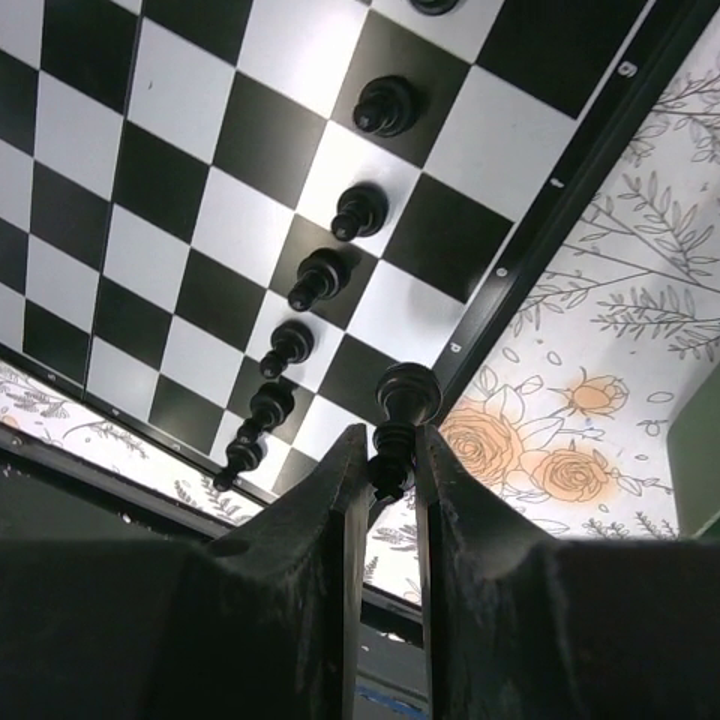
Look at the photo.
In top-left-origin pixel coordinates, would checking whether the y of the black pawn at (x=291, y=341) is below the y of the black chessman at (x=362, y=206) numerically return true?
no
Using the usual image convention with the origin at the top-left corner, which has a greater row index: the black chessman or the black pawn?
the black pawn
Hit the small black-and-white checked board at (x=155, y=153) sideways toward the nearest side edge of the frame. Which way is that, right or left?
left
